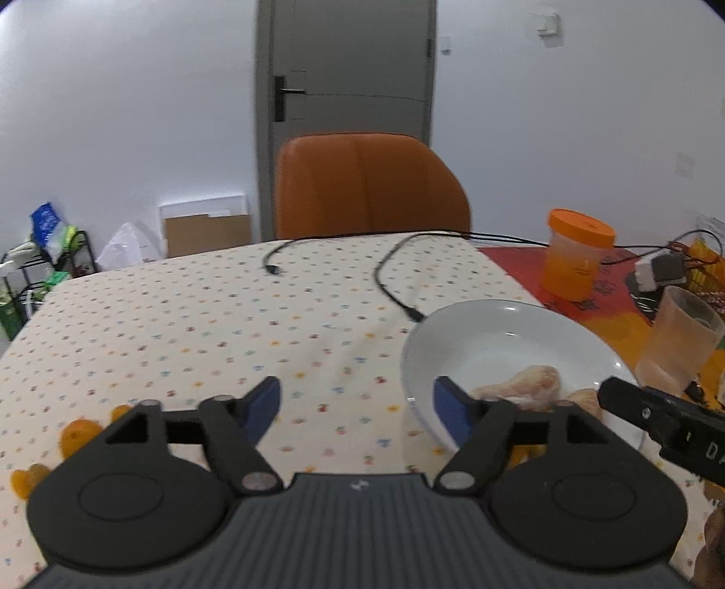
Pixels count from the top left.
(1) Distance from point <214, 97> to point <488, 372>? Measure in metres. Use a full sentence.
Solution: The straight-line distance between point <488, 372> and point <214, 97> is 1.59 m.
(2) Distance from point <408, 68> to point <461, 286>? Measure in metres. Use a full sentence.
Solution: The straight-line distance between point <461, 286> and point <408, 68> is 1.50 m.
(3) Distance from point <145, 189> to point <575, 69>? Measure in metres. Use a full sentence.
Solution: The straight-line distance between point <575, 69> and point <145, 189> is 1.81 m.
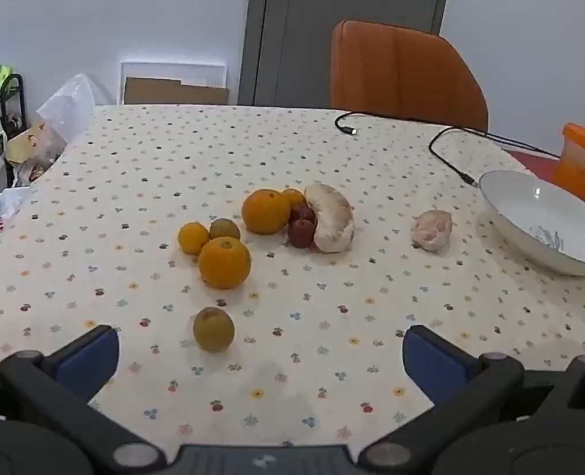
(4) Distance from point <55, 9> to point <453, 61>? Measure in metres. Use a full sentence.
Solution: The straight-line distance between point <453, 61> and point <55, 9> is 1.54 m.
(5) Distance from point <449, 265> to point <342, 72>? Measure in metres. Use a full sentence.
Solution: The straight-line distance between point <342, 72> and point <449, 265> is 0.49 m.
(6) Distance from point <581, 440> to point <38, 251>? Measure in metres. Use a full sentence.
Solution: The straight-line distance between point <38, 251> and point <581, 440> is 0.36 m.
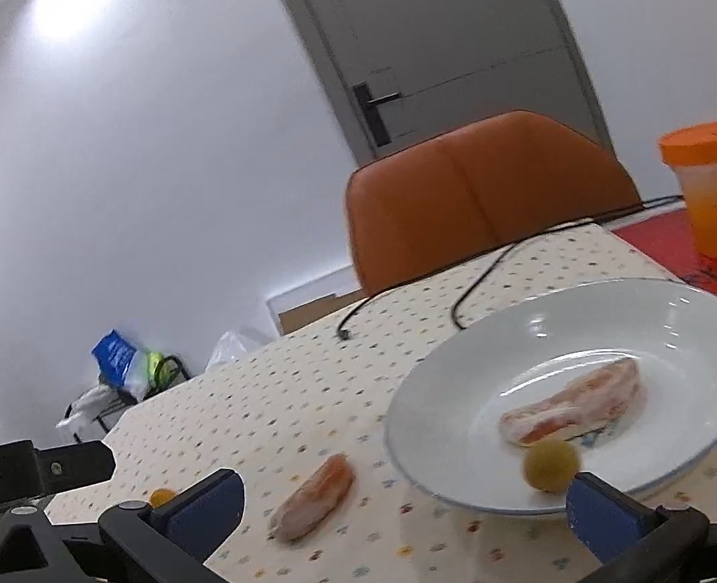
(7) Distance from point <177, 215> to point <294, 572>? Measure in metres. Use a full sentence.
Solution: The straight-line distance between point <294, 572> and point <177, 215> is 1.77 m.
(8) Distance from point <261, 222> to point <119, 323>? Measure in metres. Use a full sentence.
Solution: The straight-line distance between point <119, 323> and point <261, 222> is 0.77 m.
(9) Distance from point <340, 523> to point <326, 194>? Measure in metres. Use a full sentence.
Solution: The straight-line distance between point <326, 194> and point <340, 523> is 1.58 m.
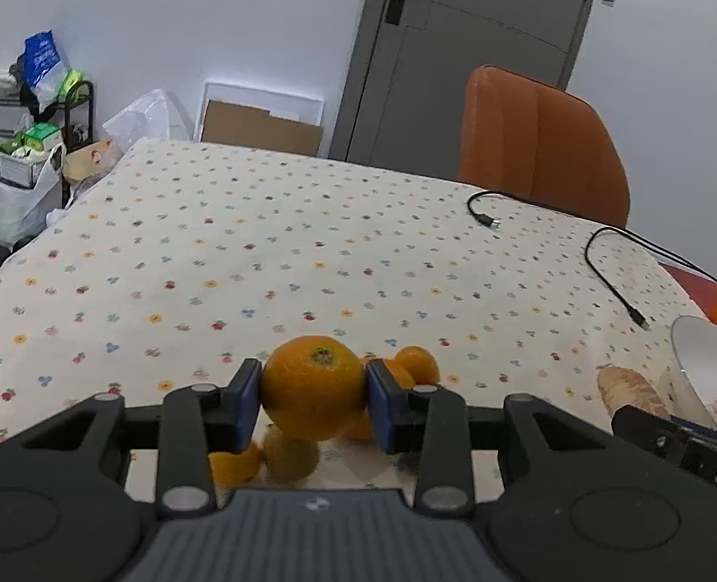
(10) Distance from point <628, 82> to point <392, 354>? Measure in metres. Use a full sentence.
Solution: The straight-line distance between point <392, 354> and point <628, 82> is 1.48 m.
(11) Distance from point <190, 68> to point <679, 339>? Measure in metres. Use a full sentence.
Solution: The straight-line distance between point <679, 339> and point <190, 68> is 1.65 m.
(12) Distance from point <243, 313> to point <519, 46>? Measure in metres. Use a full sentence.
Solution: The straight-line distance between point <519, 46> and point <243, 313> is 1.68 m.
